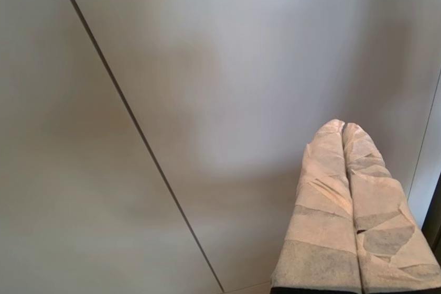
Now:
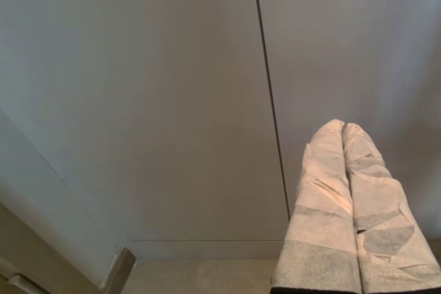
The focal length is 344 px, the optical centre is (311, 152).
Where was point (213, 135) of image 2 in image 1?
[94, 209]
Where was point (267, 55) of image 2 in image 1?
[135, 112]
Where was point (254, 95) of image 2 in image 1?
[131, 158]
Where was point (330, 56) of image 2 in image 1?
[211, 101]
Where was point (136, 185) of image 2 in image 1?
[8, 285]
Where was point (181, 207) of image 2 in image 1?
[78, 293]
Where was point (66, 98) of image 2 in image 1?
out of view
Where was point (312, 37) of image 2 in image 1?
[183, 85]
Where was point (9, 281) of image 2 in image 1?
out of view
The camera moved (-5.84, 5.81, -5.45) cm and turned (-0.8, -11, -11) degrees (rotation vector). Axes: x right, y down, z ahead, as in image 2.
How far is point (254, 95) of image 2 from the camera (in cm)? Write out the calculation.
Match in image 1: (131, 158)
Lens distortion: small
Corrected for the turn = (131, 158) rotated by (0.8, 11, 11) degrees = (210, 127)
Shift in x = 210 − 254 = -44 px
Pixels from centre = 210 − 311 = -101 px
Depth = (focal length × move right − pixels from centre × move ahead) ÷ shift = (344 × (-5.84) − (-101) × (-5.45)) ÷ (-44) = (-2008.96 − 550.45) ÷ (-44) = -2559.41 ÷ (-44) = 58.2 cm
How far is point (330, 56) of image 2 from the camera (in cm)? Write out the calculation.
Match in image 1: (211, 101)
Lens distortion: small
Corrected for the turn = (211, 101) rotated by (0.8, 11, 11) degrees = (291, 86)
Shift in x = 291 − 330 = -39 px
Pixels from centre = 291 − 311 = -20 px
Depth = (focal length × move right − pixels from centre × move ahead) ÷ shift = (344 × (-5.84) − (-20) × (-5.45)) ÷ (-39) = (-2008.96 − 109) ÷ (-39) = -2117.96 ÷ (-39) = 54.3 cm
